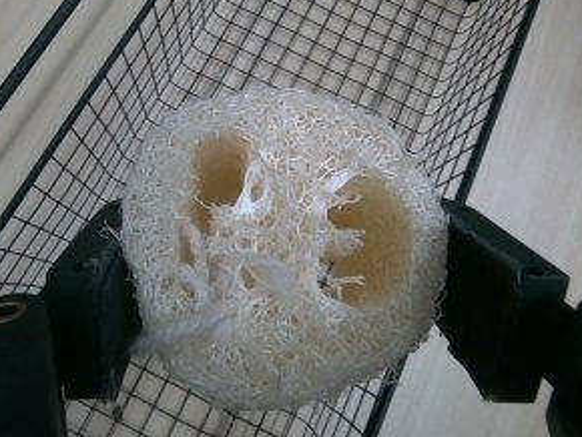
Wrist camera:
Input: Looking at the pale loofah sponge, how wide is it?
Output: 5.3 cm.
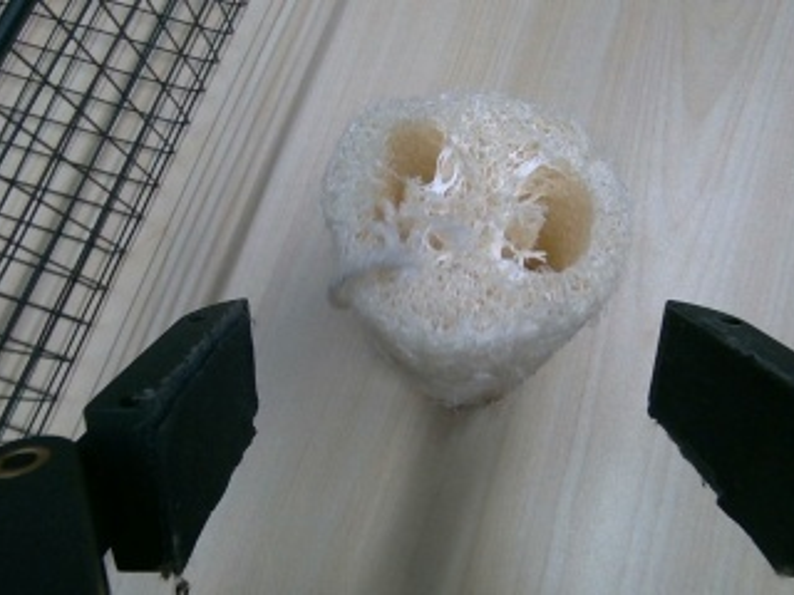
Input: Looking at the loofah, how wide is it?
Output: 6.0 cm.
